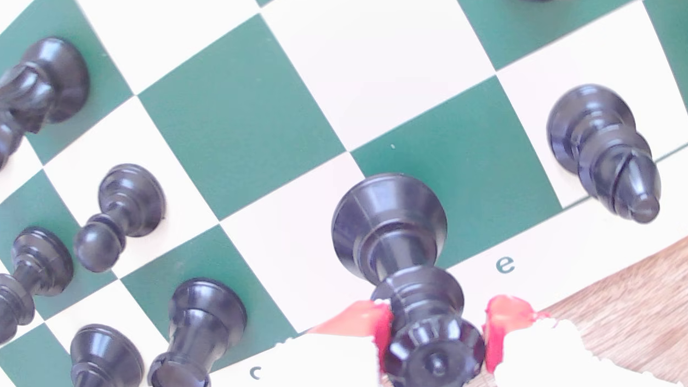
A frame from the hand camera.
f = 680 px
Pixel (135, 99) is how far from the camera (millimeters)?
approx. 151 millimetres

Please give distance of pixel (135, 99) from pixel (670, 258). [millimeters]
approx. 139 millimetres

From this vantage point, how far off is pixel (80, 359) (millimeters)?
approx. 174 millimetres

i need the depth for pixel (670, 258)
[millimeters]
approx. 157 millimetres

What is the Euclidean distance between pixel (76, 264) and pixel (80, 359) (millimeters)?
approx. 28 millimetres

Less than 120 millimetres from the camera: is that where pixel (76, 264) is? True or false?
false

